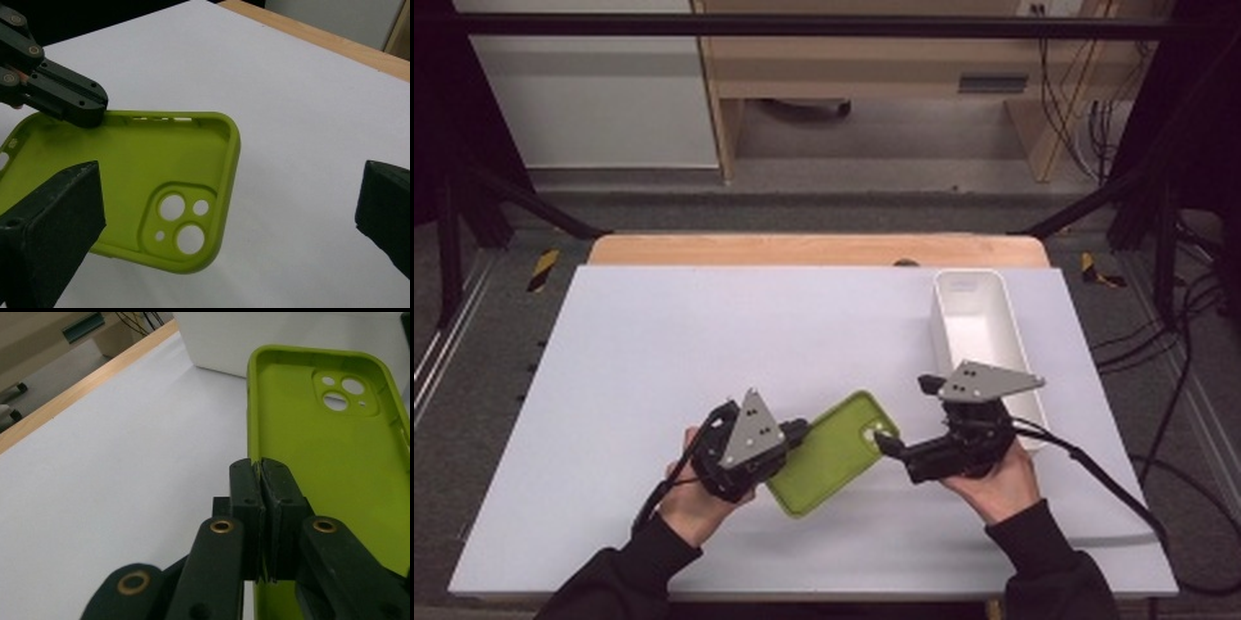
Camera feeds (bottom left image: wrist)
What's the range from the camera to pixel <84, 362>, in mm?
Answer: 2040mm
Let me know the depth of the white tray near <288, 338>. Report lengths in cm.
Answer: 25.7cm
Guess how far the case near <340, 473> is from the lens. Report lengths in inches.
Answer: 4.2in
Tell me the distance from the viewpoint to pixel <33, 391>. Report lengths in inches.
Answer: 76.2in
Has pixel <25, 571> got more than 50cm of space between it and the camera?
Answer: no
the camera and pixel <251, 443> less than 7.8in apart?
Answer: yes
